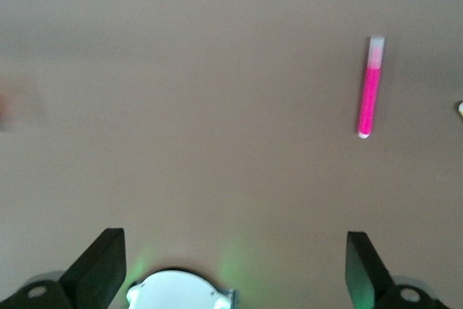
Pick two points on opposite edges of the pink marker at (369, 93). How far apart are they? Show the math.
Actual size ≈ 13.1 cm
Endpoints: (363, 138), (377, 37)
Size in pixels = √((377 − 363)² + (138 − 37)²) = 102 px
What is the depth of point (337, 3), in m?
0.419
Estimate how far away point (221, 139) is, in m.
0.517
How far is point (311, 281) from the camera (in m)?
0.645
